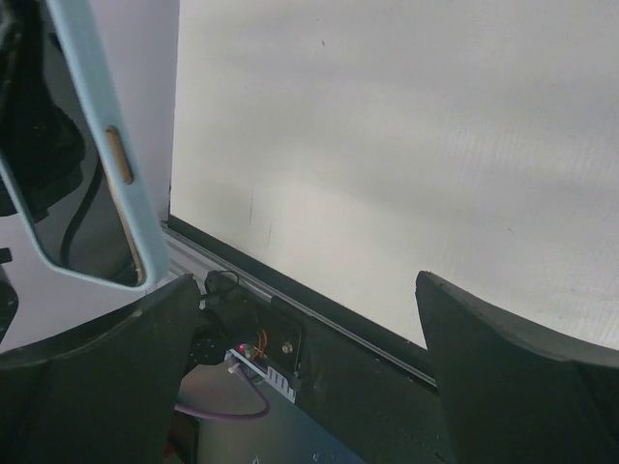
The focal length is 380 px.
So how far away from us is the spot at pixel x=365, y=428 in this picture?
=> Close to 416 mm.
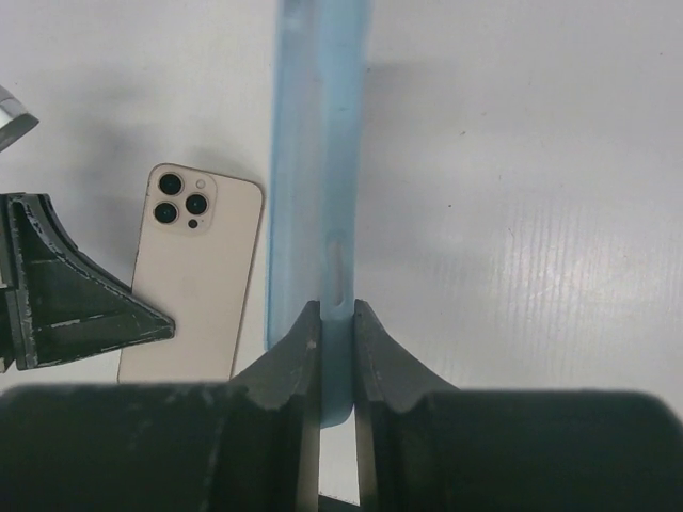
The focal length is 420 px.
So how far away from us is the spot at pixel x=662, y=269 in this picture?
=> Close to 228 mm.
